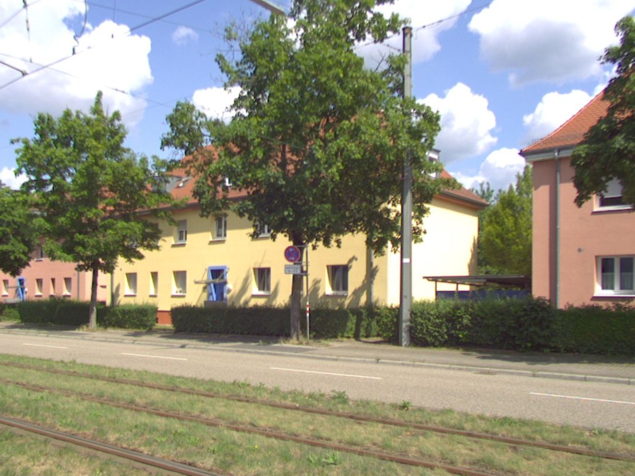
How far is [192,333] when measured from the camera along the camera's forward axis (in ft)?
90.6

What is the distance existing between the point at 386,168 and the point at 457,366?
21.3 feet

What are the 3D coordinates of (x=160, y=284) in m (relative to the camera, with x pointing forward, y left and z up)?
(35.07, 9.23, -2.63)

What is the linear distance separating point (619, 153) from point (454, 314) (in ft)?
22.2

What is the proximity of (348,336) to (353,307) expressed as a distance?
157 inches

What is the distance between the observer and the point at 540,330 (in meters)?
18.8

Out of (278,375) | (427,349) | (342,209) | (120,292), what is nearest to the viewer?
(278,375)

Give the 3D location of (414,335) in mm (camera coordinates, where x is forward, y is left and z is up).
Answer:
(20990, -3197, -3200)

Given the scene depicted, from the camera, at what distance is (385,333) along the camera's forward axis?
21.9 m

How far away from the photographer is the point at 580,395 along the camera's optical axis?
1180 cm

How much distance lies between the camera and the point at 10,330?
35322 millimetres

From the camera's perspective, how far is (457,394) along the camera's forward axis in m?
11.1

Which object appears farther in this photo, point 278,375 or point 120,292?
point 120,292

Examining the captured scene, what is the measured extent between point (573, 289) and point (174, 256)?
820 inches

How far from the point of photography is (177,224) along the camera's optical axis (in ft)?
113

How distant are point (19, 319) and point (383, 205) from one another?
27.0 metres

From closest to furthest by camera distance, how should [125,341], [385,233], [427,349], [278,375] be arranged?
[278,375]
[427,349]
[385,233]
[125,341]

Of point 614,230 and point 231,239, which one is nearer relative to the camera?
point 614,230

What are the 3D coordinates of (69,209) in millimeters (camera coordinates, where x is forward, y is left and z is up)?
(28453, 11952, 1389)

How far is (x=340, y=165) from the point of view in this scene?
20254 millimetres

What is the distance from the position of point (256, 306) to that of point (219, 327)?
4.35m

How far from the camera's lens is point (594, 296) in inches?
868

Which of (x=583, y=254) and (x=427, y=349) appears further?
(x=583, y=254)
